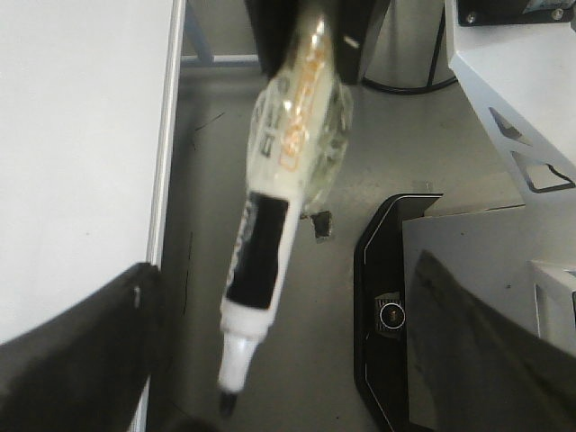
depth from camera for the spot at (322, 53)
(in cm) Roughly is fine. Around 11 cm
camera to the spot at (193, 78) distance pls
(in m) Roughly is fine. Around 1.21 m
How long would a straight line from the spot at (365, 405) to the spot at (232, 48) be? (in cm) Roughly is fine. Around 95 cm
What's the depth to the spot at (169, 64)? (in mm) Around 483 mm
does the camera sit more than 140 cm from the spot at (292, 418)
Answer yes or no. No
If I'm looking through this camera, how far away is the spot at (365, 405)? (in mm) Around 991 mm
